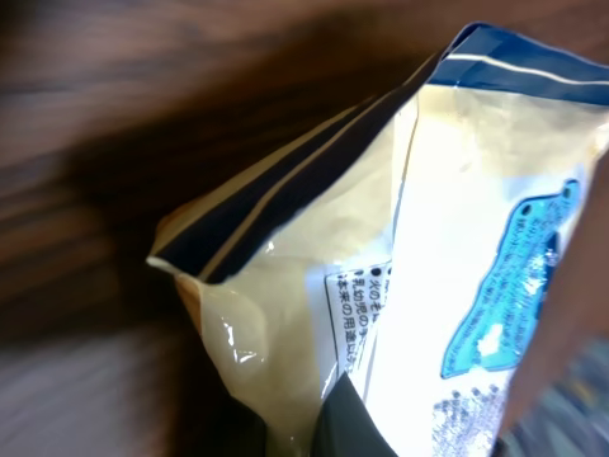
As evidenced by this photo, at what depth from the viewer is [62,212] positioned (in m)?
0.065

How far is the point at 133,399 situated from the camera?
3.73 inches

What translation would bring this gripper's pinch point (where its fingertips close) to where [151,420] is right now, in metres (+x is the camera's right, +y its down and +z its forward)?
(-0.032, 0.015, 0.007)

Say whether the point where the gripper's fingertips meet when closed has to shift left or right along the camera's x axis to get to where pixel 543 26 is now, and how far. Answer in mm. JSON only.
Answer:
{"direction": "right", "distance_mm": 82}

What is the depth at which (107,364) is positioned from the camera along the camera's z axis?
0.279 feet

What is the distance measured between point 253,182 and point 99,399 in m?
0.060

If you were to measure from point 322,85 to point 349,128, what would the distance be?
1.1 cm

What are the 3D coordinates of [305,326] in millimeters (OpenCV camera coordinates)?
(0, 17, 72)

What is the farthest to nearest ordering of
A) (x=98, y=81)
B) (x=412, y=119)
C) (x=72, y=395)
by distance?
(x=412, y=119) → (x=72, y=395) → (x=98, y=81)

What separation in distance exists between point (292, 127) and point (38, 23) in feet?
0.160

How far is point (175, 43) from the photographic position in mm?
65

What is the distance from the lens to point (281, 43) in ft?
0.253

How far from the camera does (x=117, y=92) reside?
62mm

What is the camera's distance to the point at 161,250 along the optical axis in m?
0.073

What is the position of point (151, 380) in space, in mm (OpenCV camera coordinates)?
(-36, 36, 95)

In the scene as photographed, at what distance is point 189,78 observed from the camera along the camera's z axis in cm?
6.9

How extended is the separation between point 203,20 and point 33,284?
0.053 meters

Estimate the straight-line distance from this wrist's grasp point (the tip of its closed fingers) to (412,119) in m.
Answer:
0.075

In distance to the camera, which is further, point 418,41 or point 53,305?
point 418,41

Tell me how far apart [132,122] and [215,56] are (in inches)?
0.71

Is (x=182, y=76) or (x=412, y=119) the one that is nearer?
(x=182, y=76)

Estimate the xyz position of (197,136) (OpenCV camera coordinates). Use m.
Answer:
(-0.020, -0.017, 0.075)

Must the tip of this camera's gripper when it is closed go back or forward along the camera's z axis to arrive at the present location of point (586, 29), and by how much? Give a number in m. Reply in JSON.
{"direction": "forward", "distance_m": 0.058}

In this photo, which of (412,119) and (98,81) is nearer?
(98,81)

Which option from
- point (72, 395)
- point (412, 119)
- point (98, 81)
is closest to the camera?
point (98, 81)

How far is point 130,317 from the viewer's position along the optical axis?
0.083 m
